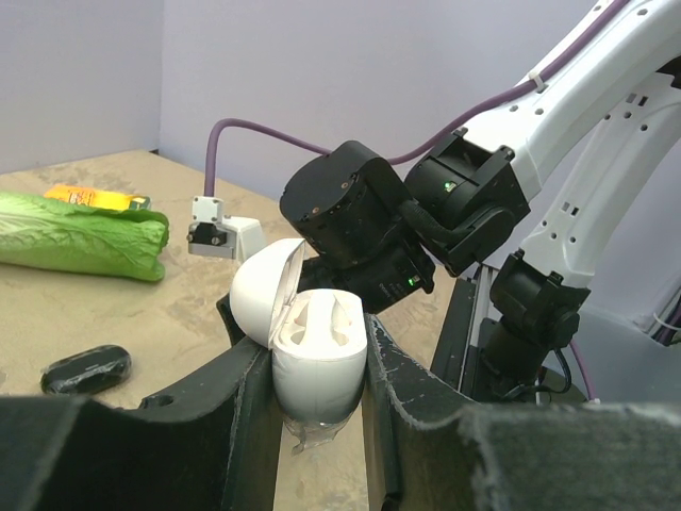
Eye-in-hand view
Q1. I'd like the distance from the camera to the spot at (x=616, y=251).
A. 318 millimetres
B. 670 millimetres
C. 1411 millimetres
A1. B. 670 millimetres

Q2. Measure how much further back the spot at (x=183, y=218) is relative to the spot at (x=624, y=111).
A. 294 millimetres
B. 149 millimetres
C. 76 millimetres
D. 579 millimetres
A2. A. 294 millimetres

Q3. Which is the far one, the spot at (x=527, y=291) or the spot at (x=203, y=237)?
A. the spot at (x=527, y=291)
B. the spot at (x=203, y=237)
A3. A. the spot at (x=527, y=291)

Q4. Tell me which of the spot at (x=637, y=130) and the spot at (x=142, y=124) is more distant from the lens.
A. the spot at (x=142, y=124)
B. the spot at (x=637, y=130)
A4. A. the spot at (x=142, y=124)

